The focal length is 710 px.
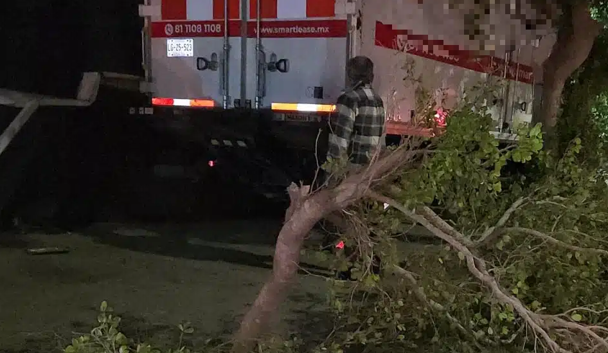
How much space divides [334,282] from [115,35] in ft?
18.3

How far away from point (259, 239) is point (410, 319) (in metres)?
3.35

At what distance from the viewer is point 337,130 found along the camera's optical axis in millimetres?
4991

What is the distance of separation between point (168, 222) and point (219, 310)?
10.6 ft

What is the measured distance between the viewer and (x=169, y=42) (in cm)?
620

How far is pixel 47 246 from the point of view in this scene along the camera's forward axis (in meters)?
6.51

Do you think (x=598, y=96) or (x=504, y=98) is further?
(x=598, y=96)

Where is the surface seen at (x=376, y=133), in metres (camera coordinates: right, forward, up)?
(0.51, 4.99, 0.30)

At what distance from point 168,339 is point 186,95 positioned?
2558 millimetres

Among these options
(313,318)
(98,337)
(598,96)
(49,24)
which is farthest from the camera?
(598,96)

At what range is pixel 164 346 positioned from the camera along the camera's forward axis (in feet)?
13.6

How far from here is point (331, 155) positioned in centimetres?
508

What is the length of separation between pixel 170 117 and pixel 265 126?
39.5 inches

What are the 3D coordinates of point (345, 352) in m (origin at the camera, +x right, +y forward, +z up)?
(0.24, 4.19, -1.03)

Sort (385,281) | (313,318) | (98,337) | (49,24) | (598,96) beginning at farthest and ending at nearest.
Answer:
(598,96)
(49,24)
(313,318)
(385,281)
(98,337)

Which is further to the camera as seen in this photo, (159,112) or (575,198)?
(159,112)

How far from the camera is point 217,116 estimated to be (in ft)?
19.8

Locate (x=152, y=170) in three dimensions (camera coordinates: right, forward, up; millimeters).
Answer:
(-1664, 7946, 72)

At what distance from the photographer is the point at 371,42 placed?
5.35 meters

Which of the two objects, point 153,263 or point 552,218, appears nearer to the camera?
point 552,218

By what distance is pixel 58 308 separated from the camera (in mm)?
4774

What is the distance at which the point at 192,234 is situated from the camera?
24.1 ft

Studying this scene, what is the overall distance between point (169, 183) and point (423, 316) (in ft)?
15.1
